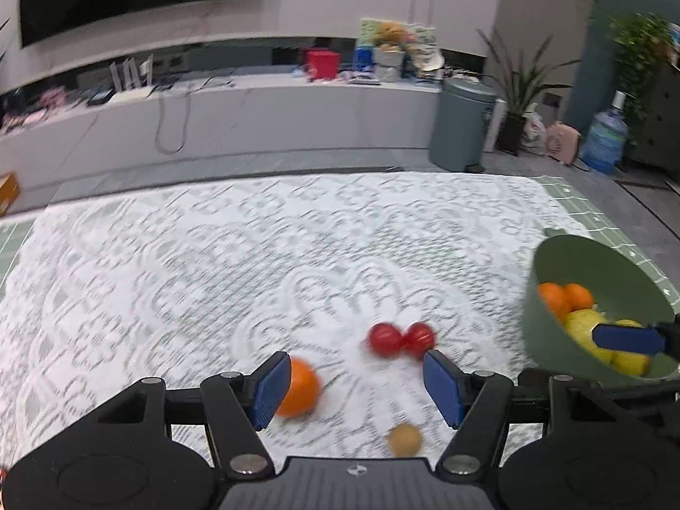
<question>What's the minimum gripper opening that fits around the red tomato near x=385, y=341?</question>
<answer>3.1 centimeters.</answer>
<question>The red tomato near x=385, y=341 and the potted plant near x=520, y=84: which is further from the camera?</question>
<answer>The potted plant.</answer>
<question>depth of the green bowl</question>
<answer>35.0 centimeters.</answer>
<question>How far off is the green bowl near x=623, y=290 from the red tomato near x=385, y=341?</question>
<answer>30.0 centimeters.</answer>
